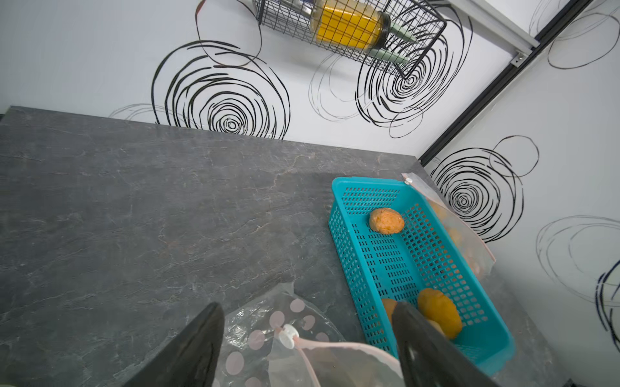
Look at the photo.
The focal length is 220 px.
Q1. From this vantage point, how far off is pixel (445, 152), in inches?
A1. 33.5 in.

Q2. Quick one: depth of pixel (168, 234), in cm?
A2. 36.3 cm.

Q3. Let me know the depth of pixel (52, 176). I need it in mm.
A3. 349 mm.

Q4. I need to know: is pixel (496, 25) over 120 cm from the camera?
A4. No.

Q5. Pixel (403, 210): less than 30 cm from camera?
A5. No.

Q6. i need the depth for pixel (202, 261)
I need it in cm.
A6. 35.9 cm.

